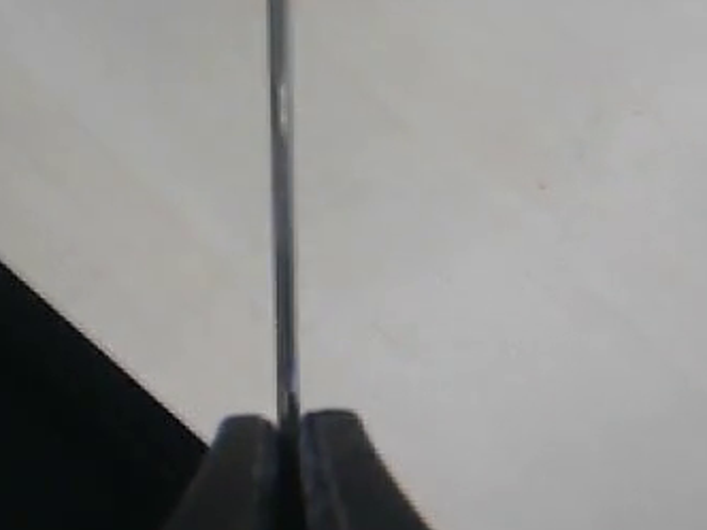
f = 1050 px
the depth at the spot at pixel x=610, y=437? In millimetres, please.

259 millimetres

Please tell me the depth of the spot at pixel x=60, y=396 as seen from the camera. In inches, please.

15.2 inches

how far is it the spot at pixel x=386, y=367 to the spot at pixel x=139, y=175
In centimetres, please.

7.7 centimetres

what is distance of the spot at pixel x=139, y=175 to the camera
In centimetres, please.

25.5 centimetres

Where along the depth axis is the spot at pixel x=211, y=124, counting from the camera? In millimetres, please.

249 millimetres

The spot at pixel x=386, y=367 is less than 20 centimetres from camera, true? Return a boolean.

false

